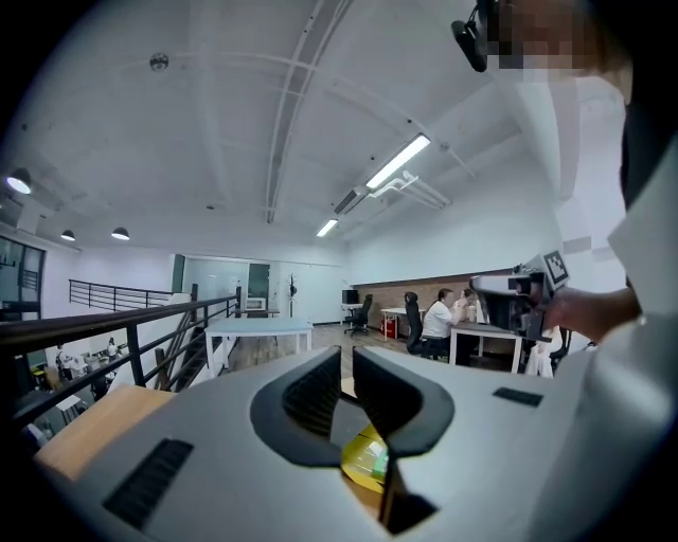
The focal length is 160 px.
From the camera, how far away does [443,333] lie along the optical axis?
5.586 ft

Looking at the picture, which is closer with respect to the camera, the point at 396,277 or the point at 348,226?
the point at 396,277

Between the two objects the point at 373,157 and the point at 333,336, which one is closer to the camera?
the point at 373,157

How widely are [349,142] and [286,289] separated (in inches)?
168.70

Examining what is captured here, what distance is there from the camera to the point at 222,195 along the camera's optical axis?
10.748 ft

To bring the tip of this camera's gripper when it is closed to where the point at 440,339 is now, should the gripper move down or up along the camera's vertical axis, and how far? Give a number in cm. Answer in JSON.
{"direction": "down", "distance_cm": 78.9}

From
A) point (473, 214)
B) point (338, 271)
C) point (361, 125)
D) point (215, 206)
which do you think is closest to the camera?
point (361, 125)

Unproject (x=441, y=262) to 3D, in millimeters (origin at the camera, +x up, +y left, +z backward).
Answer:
(167, -1948, -2825)

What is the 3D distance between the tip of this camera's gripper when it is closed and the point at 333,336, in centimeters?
429.2

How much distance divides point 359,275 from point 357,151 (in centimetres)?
372.2

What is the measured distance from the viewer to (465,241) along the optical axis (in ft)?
7.816

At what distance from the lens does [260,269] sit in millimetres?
6192

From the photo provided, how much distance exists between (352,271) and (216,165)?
4905 millimetres

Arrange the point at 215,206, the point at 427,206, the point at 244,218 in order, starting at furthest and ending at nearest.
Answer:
the point at 244,218 → the point at 215,206 → the point at 427,206

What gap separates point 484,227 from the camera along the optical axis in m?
2.058

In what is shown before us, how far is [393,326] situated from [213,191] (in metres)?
5.569

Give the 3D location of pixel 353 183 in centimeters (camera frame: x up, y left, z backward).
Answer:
(186.2, -25.7, -316.6)

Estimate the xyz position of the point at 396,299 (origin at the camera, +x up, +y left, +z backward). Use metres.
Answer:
(-0.734, -1.422, -3.946)

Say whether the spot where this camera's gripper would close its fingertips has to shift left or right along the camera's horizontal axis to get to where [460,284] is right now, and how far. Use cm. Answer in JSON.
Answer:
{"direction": "right", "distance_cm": 215.9}

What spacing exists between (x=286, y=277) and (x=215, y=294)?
3113 millimetres

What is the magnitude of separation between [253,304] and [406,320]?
3.560 meters

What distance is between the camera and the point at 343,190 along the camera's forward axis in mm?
3425

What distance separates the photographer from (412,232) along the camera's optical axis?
3.448m

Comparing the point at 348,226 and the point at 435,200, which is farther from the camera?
the point at 348,226

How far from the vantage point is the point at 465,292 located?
1.896 meters

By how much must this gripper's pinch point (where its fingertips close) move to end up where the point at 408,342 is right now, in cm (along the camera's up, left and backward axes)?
(-93.7, -91.2, -188.4)

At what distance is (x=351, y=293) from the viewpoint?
5324mm
